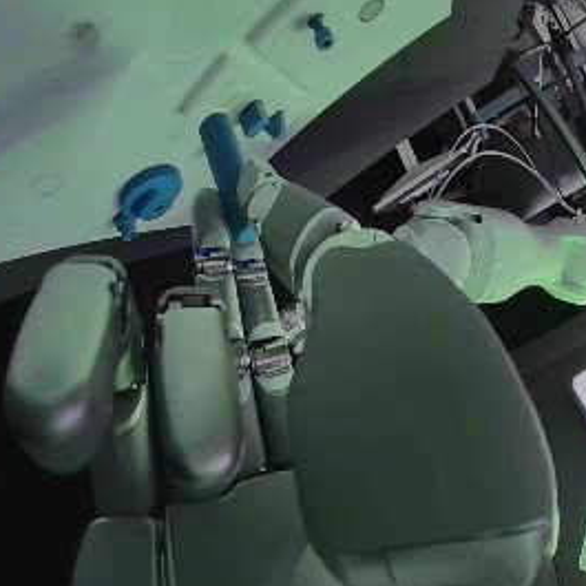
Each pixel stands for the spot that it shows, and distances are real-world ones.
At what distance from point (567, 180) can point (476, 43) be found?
1315 mm

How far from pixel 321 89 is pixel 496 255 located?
0.266m

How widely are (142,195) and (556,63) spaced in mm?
973

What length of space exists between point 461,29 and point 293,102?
237 millimetres

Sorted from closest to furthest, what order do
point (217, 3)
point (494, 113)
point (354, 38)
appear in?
point (217, 3) → point (354, 38) → point (494, 113)

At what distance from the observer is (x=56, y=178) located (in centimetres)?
17.3

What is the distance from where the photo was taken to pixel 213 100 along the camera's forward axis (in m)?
0.211

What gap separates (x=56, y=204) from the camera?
0.194 metres

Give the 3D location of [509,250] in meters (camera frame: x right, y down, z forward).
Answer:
(0.281, -0.044, 0.323)

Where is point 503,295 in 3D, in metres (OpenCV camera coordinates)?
(0.279, 0.003, 0.336)

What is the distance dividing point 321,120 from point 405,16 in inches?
6.29

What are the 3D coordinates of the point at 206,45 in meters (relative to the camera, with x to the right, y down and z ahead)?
(-0.057, -0.125, 0.161)

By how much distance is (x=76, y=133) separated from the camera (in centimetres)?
15.6

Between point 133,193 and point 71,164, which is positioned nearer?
point 71,164

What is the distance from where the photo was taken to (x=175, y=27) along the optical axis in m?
0.137

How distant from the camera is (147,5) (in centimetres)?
11.5

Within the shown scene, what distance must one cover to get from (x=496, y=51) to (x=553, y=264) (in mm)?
319

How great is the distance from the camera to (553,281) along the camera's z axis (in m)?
0.344

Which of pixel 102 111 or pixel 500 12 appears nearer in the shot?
pixel 102 111

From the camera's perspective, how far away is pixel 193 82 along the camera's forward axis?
185mm

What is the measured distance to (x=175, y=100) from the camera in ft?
0.625

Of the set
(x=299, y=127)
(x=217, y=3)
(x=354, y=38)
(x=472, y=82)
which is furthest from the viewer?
(x=472, y=82)
